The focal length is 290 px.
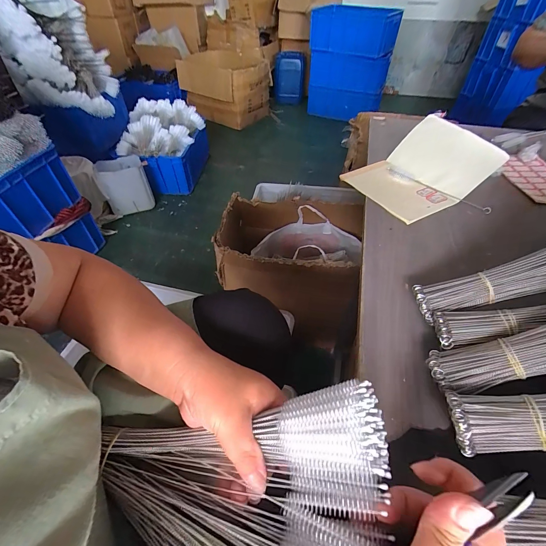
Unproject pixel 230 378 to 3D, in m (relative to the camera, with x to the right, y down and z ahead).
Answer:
(-0.037, 0.091, 0.249)

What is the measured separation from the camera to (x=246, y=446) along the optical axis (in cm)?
21.9

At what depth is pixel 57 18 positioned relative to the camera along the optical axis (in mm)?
1244

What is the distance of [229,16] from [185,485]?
114.91 inches

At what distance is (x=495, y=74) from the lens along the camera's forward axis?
1.996m

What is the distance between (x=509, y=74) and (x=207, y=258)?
7.813 ft

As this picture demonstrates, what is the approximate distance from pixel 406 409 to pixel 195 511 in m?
0.213

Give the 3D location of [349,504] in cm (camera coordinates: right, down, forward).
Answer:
(5.1, 15.5, 19.3)

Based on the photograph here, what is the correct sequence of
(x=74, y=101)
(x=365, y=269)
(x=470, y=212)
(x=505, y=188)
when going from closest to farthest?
(x=365, y=269) → (x=470, y=212) → (x=505, y=188) → (x=74, y=101)

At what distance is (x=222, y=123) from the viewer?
2.309 meters

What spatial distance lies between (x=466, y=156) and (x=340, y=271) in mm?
351

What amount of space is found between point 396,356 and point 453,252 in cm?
21.9

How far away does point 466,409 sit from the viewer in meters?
0.243

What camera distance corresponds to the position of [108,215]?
1.510 m

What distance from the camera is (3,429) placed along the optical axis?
147mm

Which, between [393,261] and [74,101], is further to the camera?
[74,101]

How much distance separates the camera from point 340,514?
193mm

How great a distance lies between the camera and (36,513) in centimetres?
15.1

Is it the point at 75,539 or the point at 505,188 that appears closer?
the point at 75,539

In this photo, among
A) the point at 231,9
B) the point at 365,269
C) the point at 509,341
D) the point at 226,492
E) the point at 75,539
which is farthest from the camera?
the point at 231,9

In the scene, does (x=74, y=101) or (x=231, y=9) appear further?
(x=231, y=9)

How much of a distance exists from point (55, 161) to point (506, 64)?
268.3cm

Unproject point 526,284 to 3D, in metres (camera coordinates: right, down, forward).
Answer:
(0.264, 0.012, 0.300)
